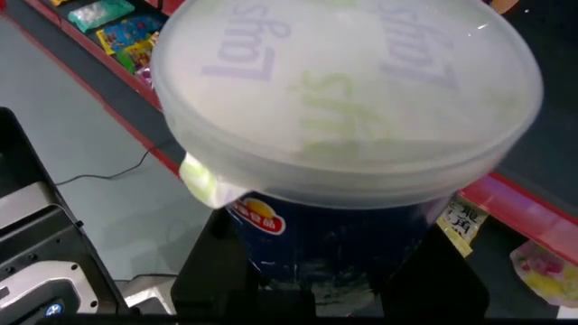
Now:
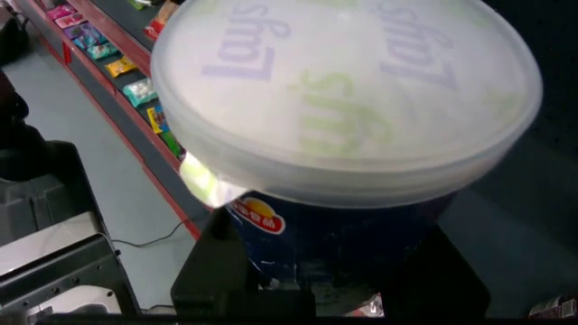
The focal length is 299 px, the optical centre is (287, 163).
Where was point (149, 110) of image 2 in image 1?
[98, 32]
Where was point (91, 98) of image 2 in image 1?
[37, 43]
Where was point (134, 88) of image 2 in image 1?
[79, 14]
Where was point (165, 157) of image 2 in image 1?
[121, 78]
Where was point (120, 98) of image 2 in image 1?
[67, 27]
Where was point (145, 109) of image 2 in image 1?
[95, 33]
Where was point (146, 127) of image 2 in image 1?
[97, 50]
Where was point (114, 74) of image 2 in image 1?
[56, 3]
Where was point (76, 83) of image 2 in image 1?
[16, 29]
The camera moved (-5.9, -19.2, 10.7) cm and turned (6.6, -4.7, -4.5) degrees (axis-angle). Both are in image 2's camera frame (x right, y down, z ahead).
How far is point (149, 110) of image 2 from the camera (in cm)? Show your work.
Match in image 1: (98, 32)
Lens distortion: small
Corrected for the turn = (98, 32) rotated by (-6.6, 4.7, 4.5) degrees = (146, 64)
Parallax in y = 64 - 110 = -46 px
Pixels from centre = 64 - 163 = -99 px
Depth = (focal length * move down - pixels from centre * move ahead) / parallax = (299 * (-19.2) - (-99) * 10.7) / (-46) = (-5740.8 - (-1059.3)) / (-46) = -4681.5 / (-46) = 101.8 cm
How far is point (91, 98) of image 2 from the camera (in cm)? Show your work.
Match in image 1: (37, 43)
Lens distortion: small
Corrected for the turn = (37, 43) rotated by (-6.6, 4.7, 4.5) degrees = (92, 71)
Parallax in y = 71 - 98 = -27 px
Pixels from centre = 71 - 163 = -92 px
Depth = (focal length * move down - pixels from centre * move ahead) / parallax = (299 * (-19.2) - (-92) * 10.7) / (-27) = (-5740.8 - (-984.4)) / (-27) = -4756.4 / (-27) = 176.2 cm
